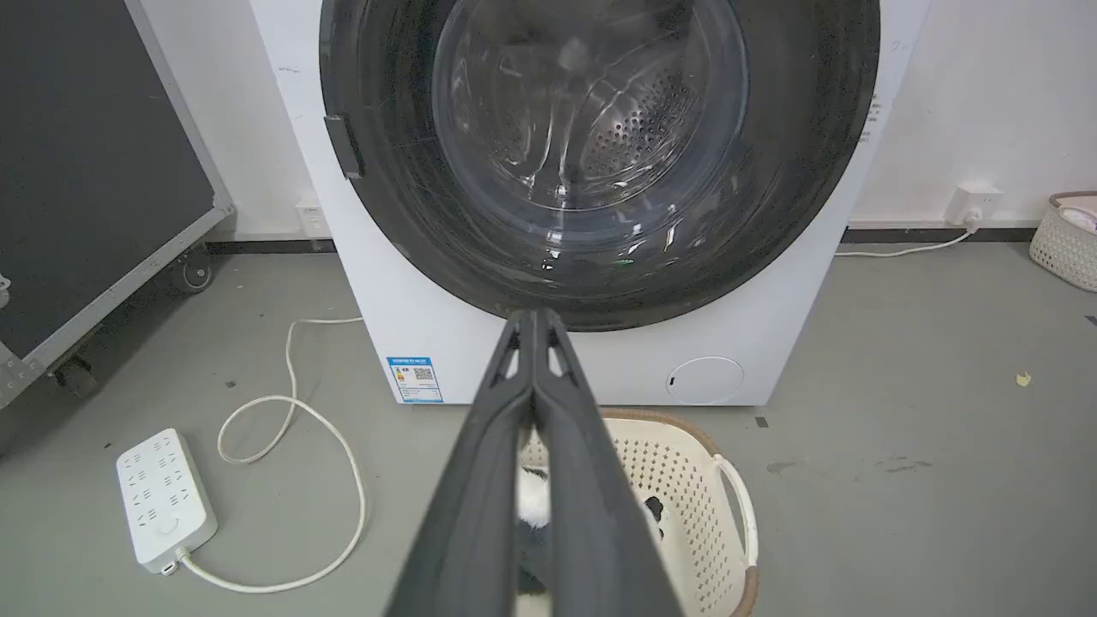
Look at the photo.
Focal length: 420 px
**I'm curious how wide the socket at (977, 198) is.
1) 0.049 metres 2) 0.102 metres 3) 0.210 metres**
2) 0.102 metres

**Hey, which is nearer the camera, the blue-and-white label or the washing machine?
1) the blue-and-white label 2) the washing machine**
2) the washing machine

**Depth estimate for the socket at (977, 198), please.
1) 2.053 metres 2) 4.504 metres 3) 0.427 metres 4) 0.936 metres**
4) 0.936 metres

